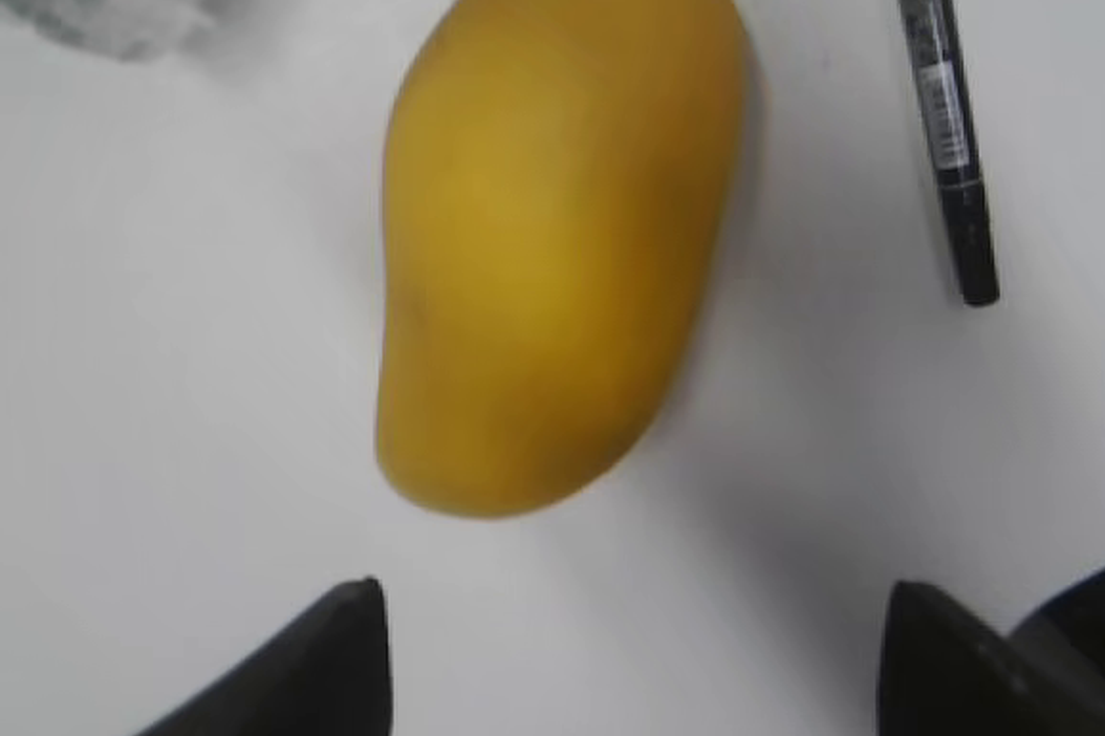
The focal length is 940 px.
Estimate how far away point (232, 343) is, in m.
0.219
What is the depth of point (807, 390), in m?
0.221
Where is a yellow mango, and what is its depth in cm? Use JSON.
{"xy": [563, 140], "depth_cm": 15.2}
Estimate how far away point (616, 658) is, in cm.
24.3
